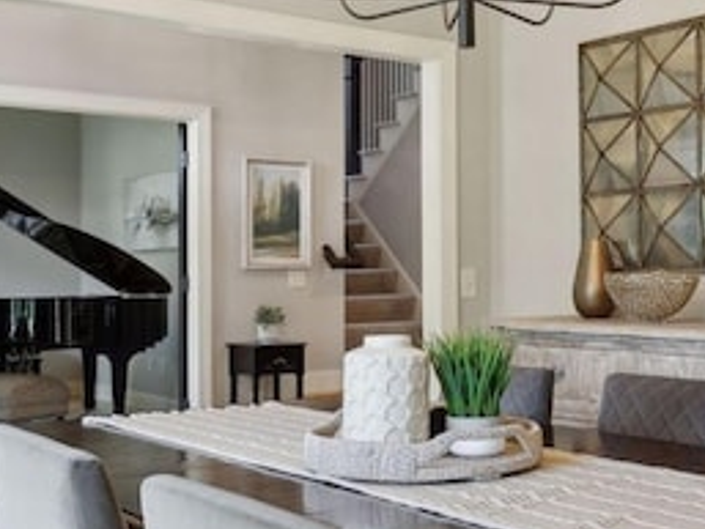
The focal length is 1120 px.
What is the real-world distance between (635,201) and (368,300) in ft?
13.0

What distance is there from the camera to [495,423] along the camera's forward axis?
2.20 m

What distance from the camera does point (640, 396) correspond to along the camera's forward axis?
2702mm

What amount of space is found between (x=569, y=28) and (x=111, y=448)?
282 centimetres

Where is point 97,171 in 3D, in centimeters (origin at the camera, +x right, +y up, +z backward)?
(-197, 72, -925)

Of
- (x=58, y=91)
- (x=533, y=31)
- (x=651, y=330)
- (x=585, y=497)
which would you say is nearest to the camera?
(x=585, y=497)

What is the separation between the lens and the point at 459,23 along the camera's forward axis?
93.2 inches

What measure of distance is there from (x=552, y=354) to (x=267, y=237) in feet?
11.2

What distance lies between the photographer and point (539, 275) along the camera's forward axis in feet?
15.6

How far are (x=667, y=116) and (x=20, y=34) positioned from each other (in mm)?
3958

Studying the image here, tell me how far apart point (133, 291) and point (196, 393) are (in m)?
0.73

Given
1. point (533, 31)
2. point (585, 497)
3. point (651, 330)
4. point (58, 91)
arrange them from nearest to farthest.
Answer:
point (585, 497), point (651, 330), point (533, 31), point (58, 91)

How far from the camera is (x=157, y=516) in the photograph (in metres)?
1.41

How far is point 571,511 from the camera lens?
70.8 inches

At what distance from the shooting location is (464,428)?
7.16ft

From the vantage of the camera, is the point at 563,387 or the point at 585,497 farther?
the point at 563,387

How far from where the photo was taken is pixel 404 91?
8.89 meters

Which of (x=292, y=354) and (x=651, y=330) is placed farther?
(x=292, y=354)

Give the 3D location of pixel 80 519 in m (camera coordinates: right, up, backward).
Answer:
(-0.38, -0.36, -1.65)

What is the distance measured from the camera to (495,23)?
4.95 metres

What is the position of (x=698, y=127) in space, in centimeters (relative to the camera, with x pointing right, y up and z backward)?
(128, 51, -405)

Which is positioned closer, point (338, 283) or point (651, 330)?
point (651, 330)

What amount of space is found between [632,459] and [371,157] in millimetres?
7012
